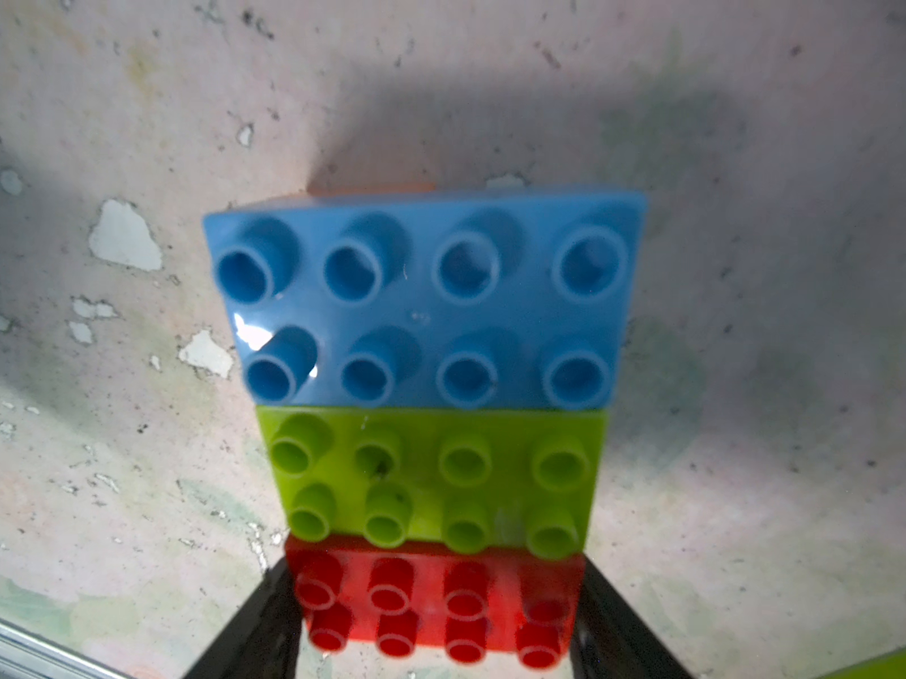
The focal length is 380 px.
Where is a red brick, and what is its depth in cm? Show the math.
Position in the image: (439, 606)
Opposite edges: (295, 591), (574, 613)
Size in pixels = sqrt((574 - 295)^2 + (613 - 591)^2) = 280 px
Real size: about 5.9 cm
Distance from the camera = focal length * real size / size in pixels = 380 * 5.9 / 280 = 8.0 cm
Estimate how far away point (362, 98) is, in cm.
8.4
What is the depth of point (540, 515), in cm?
7.0
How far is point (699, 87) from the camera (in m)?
0.07
